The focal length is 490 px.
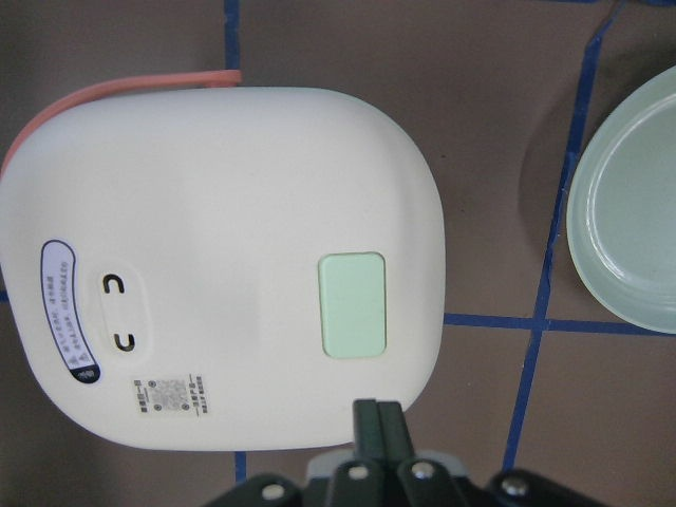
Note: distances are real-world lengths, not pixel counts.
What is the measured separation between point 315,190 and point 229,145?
35 millimetres

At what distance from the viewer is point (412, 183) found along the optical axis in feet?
0.608

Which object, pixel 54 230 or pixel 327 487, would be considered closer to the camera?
pixel 327 487

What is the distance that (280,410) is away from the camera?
0.680ft

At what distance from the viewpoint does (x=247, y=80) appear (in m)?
0.339

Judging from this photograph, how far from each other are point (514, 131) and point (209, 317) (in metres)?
0.255

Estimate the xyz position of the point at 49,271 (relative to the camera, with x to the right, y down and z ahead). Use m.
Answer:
(-0.115, 0.008, 0.189)

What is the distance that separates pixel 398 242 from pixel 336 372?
0.060 m

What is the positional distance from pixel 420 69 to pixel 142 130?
0.704 feet

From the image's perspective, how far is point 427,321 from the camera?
200 millimetres

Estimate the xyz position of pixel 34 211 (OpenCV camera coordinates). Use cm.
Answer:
(-11.7, -1.5, 18.4)

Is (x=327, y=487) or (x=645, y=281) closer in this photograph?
(x=327, y=487)

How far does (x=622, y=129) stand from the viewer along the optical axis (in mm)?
324

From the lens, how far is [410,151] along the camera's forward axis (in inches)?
7.43

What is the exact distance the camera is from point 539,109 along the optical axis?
1.111ft

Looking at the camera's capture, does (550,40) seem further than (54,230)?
Yes

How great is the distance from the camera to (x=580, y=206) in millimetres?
340

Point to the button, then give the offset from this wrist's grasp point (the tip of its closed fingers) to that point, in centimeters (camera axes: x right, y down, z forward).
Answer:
(354, 302), offset (-0.7, -4.0, 3.1)
